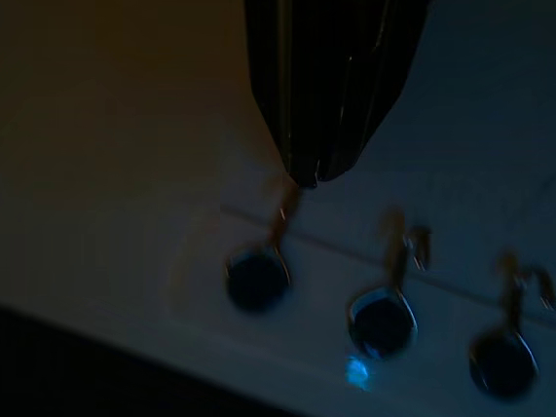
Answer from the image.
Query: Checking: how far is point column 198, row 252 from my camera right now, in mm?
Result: Looks like 126 mm.
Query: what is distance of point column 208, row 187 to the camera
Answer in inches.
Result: It's roughly 5.0 in from the lens.
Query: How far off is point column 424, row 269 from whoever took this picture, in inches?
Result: 4.9 in.
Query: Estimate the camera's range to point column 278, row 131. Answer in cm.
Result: 8.3 cm from the camera.
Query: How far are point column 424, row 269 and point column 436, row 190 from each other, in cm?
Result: I'd say 2.7 cm.
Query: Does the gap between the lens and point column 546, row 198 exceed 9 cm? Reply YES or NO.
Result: YES
